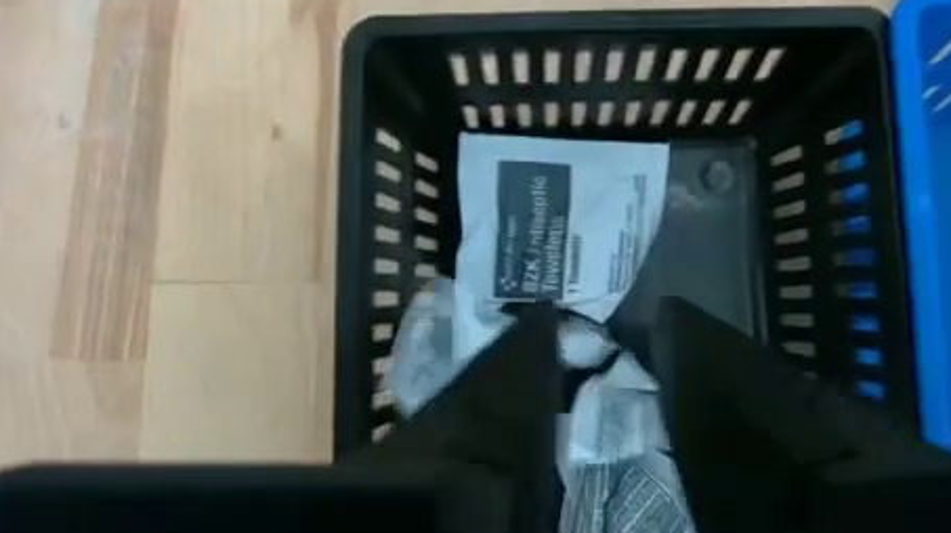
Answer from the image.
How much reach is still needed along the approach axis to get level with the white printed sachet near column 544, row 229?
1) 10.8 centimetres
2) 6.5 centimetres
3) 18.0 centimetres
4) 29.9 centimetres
2
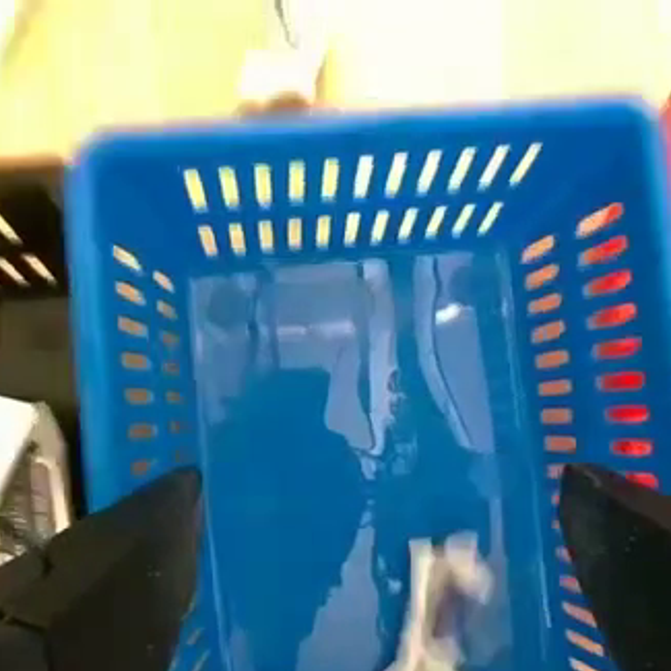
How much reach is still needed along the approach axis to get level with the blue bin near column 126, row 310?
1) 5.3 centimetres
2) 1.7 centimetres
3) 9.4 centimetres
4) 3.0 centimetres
4
